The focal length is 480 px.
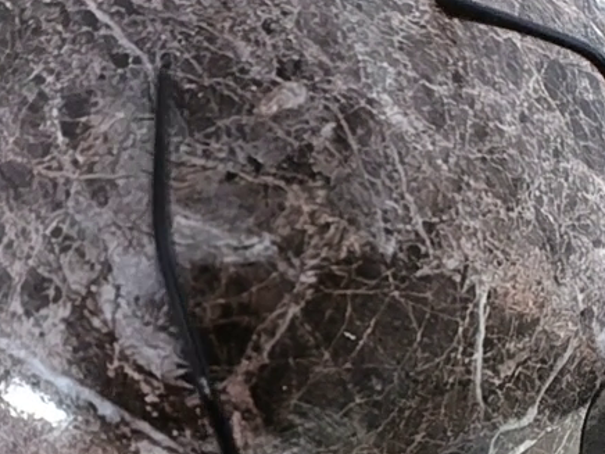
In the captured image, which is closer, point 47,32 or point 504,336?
point 47,32

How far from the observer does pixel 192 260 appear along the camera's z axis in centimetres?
10.1

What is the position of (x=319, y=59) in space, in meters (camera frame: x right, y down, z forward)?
(0.004, -0.040, 0.108)

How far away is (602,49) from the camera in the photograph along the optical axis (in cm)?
13.5

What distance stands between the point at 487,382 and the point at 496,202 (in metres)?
0.05

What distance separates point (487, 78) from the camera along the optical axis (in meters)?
0.12

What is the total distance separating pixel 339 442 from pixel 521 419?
2.38 inches

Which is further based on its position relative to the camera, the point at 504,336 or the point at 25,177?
the point at 504,336

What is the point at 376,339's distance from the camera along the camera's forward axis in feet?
0.37

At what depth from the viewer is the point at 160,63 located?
0.10 metres

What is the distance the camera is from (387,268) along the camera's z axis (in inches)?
4.47

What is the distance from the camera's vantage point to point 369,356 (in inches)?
4.44

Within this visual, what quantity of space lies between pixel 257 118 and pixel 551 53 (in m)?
0.10

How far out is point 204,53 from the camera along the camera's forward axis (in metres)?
0.10

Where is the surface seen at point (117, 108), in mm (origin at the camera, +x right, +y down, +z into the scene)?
(-40, -26, 96)

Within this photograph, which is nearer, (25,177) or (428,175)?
(25,177)

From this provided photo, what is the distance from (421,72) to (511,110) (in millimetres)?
30

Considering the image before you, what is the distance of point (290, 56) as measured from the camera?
10.6 cm

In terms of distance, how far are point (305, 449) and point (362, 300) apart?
0.04m

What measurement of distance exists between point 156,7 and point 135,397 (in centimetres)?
8.9

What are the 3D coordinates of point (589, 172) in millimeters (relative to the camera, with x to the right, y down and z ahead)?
(91, -18, 132)
